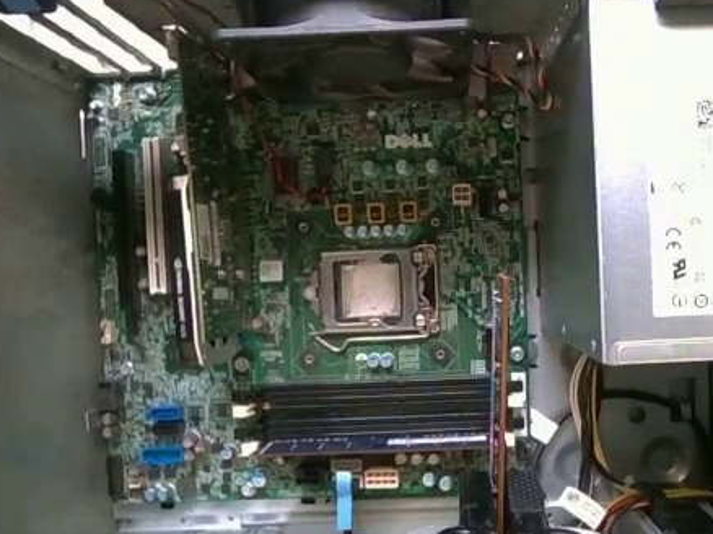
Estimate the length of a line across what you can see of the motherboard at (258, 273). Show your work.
True size ≈ 24.4 cm
Edges: (100, 275), (524, 271)
Size in pixels = √((524 - 100)² + (275 - 271)²) = 424 px
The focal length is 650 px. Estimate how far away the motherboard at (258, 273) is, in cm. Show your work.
Depth = focal length × true size / size in pixels = 650 × 24.4 / 424 = 37.4 cm
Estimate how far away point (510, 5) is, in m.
0.260
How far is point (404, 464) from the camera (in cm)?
36.9
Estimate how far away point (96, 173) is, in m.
0.366
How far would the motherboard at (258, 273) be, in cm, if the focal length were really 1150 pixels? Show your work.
Depth = focal length × true size / size in pixels = 1150 × 24.4 / 424 = 66.2 cm
